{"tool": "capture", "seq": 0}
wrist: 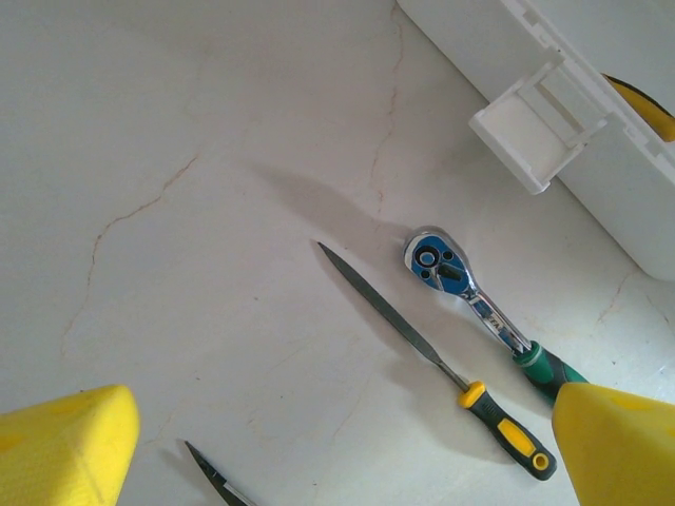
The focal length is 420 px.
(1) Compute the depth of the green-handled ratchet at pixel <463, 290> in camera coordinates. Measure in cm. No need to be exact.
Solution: 22 cm
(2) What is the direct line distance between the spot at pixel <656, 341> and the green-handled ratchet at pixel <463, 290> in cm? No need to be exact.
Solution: 13 cm
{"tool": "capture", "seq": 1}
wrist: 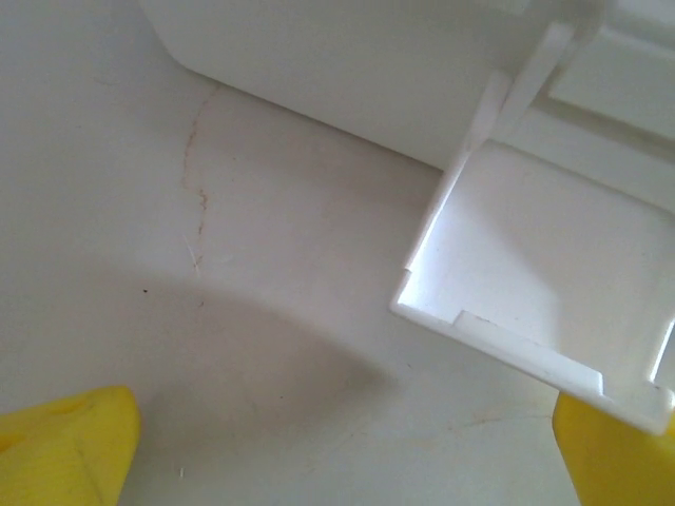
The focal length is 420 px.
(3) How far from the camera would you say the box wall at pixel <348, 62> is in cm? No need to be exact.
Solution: 9 cm
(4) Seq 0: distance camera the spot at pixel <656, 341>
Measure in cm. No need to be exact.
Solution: 24 cm
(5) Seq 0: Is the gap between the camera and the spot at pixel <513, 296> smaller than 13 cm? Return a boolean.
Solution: False
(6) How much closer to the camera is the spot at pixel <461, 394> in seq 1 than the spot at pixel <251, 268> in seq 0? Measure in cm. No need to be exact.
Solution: 12 cm
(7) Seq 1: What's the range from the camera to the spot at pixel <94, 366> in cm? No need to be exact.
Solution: 11 cm
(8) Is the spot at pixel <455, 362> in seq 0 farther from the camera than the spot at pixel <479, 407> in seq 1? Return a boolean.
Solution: True
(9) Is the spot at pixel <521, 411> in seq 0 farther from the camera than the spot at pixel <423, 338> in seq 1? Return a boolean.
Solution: True
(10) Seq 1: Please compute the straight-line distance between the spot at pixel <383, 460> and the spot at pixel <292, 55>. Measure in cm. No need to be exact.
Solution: 10 cm
